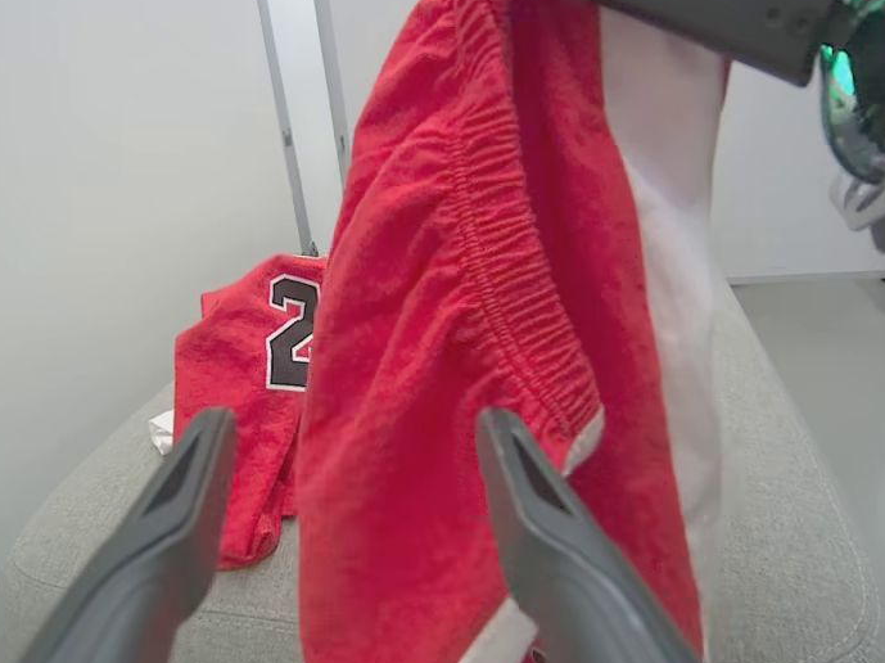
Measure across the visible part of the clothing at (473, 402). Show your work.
Physical size: about 10.9 cm
Edge pixels: (306, 400), (714, 406)
Size in the image = sqrt((714 - 306)^2 + (406 - 400)^2) = 408 px
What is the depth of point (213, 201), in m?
1.131
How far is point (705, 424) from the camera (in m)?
0.161
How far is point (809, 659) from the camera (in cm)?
26.7
